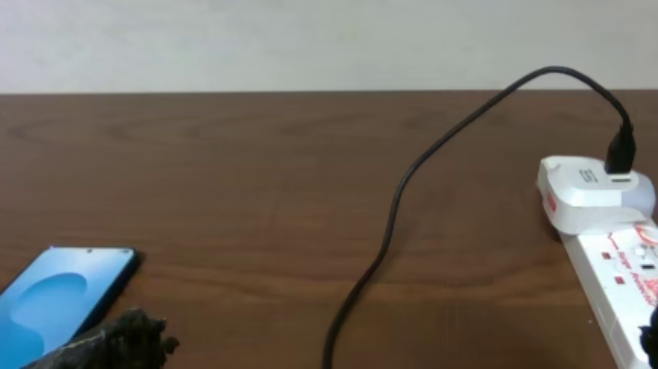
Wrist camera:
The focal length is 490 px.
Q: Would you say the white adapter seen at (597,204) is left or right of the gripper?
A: Right.
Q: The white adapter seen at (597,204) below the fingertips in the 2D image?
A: No.
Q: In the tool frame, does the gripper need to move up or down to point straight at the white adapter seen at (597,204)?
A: Down.
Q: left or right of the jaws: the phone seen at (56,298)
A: Left.
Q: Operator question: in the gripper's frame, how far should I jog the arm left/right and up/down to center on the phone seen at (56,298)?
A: Left by 21 centimetres, down by 14 centimetres.
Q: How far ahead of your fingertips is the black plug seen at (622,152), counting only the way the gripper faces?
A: 23 centimetres.
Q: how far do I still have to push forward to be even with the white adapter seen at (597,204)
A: 21 centimetres.
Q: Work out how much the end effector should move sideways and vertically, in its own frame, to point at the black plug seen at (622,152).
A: Right by 16 centimetres, down by 6 centimetres.
